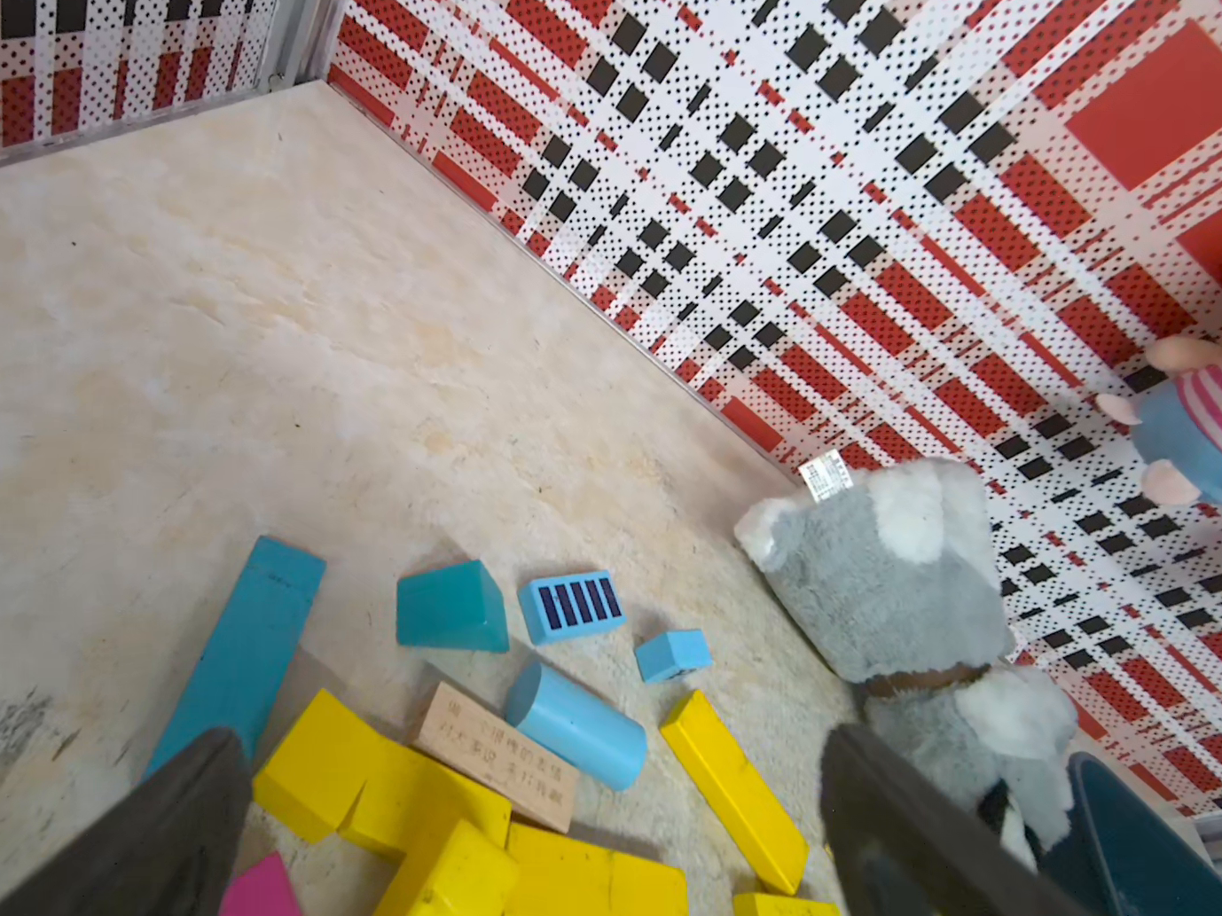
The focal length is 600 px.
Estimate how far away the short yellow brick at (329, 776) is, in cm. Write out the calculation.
Real size ≈ 3.0 cm
Edges: (283, 741), (357, 797)
Apparent size = √((357 - 283)² + (797 - 741)²) = 93 px
Distance from the camera = focal length × real size / apparent size = 600 × 3.0 / 93 = 19.4 cm
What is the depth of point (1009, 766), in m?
0.338
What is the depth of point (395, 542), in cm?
29.5
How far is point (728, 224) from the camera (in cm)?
51.8
